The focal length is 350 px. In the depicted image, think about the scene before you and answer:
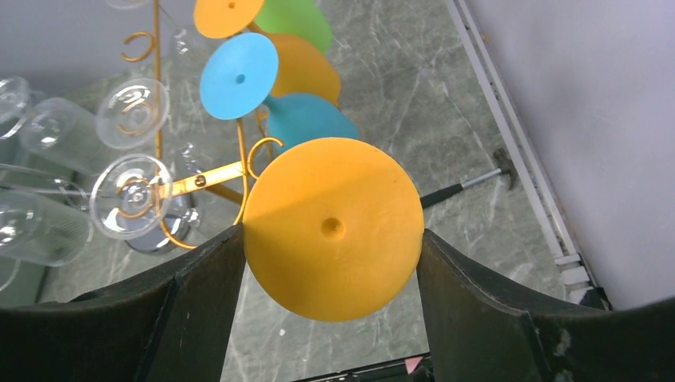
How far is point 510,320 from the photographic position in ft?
0.204

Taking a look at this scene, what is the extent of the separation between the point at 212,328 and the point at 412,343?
462 mm

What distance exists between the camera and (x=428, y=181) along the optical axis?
0.570m

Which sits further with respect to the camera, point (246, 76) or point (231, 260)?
point (246, 76)

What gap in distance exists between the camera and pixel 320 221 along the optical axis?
14.2 centimetres

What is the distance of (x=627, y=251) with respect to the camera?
16.87 inches

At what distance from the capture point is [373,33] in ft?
2.214

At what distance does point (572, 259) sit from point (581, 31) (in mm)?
316

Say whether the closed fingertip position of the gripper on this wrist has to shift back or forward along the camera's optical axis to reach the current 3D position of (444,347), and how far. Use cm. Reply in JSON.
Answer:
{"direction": "back", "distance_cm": 4.6}

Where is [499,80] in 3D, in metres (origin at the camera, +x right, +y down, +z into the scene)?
(0.278, -0.194, 0.613)

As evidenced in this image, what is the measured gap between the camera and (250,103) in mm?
263

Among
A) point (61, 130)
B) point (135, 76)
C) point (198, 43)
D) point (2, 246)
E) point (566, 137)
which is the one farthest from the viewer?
point (135, 76)

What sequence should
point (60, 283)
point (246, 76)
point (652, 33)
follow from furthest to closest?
1. point (60, 283)
2. point (652, 33)
3. point (246, 76)

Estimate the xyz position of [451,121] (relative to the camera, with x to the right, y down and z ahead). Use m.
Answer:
(0.185, -0.116, 0.590)

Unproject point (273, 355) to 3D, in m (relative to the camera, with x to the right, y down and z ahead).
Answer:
(-0.111, 0.262, 0.544)

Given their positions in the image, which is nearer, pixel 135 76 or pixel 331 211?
pixel 331 211

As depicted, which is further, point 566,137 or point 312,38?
point 566,137

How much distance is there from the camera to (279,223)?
0.143 m

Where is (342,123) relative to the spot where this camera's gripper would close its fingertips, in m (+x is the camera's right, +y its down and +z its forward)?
(0.005, -0.090, 0.228)

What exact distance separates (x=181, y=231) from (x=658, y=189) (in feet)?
2.250

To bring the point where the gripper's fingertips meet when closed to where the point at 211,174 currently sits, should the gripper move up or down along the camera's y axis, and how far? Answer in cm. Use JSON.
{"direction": "up", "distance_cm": 3.0}

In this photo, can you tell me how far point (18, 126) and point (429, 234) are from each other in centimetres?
40.4

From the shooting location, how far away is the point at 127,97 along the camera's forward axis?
0.304 m

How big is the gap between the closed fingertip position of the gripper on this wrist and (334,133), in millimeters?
226

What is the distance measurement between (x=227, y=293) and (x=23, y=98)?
1.191 feet

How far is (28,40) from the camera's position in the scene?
68.1 cm

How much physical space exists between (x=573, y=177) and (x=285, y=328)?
494mm
